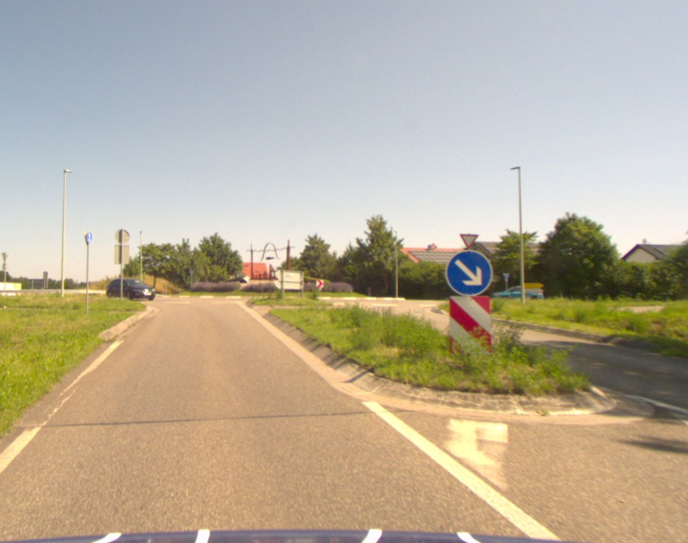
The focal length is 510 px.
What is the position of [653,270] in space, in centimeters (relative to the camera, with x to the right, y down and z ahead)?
(2858, -4, 6028)

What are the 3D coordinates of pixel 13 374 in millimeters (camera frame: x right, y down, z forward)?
(-5183, 1640, 6907)

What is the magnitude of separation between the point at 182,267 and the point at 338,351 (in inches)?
2399

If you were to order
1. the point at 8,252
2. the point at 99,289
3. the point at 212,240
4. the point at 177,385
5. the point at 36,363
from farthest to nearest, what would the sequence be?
the point at 212,240 → the point at 99,289 → the point at 8,252 → the point at 36,363 → the point at 177,385

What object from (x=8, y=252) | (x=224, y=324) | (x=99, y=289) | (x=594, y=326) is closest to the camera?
(x=224, y=324)

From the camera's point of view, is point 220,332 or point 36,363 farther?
point 220,332

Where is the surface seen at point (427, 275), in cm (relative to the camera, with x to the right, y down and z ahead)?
(874, 45, 6587)

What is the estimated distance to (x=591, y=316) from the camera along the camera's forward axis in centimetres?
1993

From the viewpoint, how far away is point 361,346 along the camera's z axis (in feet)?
27.9

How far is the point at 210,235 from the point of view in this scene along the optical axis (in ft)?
252

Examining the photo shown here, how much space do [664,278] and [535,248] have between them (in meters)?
11.4

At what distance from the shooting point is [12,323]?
1439 cm

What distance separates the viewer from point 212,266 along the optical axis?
244ft

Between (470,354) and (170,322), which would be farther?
(170,322)

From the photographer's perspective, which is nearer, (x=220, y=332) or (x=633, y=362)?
(x=633, y=362)

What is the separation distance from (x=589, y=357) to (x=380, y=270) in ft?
196

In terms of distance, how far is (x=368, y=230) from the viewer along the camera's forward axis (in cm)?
6811

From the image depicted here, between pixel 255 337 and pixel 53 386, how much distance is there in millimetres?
6006

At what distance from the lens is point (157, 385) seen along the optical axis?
23.3 feet

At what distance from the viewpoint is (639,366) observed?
10.5 m

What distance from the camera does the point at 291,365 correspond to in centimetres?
870

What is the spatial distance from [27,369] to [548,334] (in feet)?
42.9

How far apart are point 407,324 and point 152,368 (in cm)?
507
